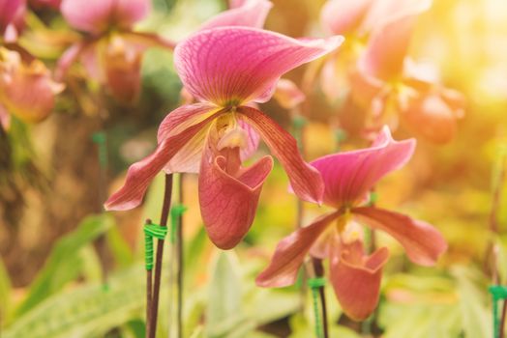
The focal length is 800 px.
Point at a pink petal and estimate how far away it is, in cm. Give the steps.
Position in the image: (242, 63)
Endpoints: (178, 72), (341, 42)
Size in pixels = sqrt((341 - 178)^2 + (72 - 42)^2) = 166 px
Real size ≈ 6.6 cm
Distance = focal length * real size / size in pixels = 800 * 6.6 / 166 = 31.8 cm
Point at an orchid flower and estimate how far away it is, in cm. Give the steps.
Position in the image: (227, 126)
Endpoints: (206, 229), (262, 30)
Size in pixels = sqrt((262 - 206)^2 + (229 - 30)^2) = 207 px
Real size ≈ 8.7 cm
Distance = focal length * real size / size in pixels = 800 * 8.7 / 207 = 33.6 cm
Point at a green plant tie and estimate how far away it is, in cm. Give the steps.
Position in the image: (149, 240)
Endpoints: (146, 268), (156, 224)
Size in pixels = sqrt((156 - 146)^2 + (268 - 224)^2) = 45 px
Real size ≈ 2.0 cm
Distance = focal length * real size / size in pixels = 800 * 2.0 / 45 = 35.6 cm
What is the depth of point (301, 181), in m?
0.348
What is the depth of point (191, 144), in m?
0.364
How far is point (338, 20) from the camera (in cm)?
47.6
